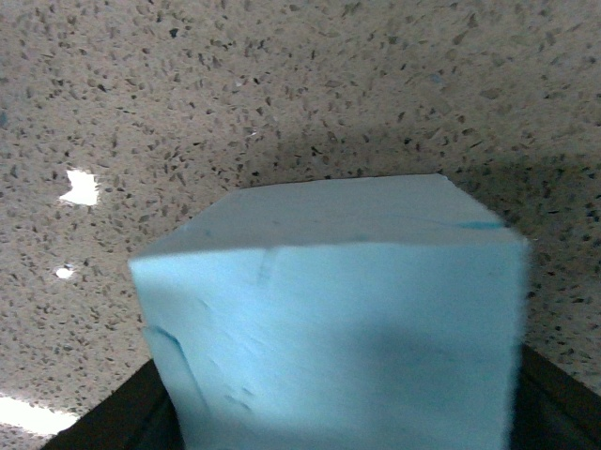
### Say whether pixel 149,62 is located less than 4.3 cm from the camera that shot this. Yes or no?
No.

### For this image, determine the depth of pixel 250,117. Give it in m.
0.105 m.

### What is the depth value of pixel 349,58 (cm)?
9.7 cm.

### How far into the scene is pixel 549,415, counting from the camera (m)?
0.071 m.

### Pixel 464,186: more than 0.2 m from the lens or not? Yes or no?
No.

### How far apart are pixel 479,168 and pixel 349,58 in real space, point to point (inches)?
1.8 in.

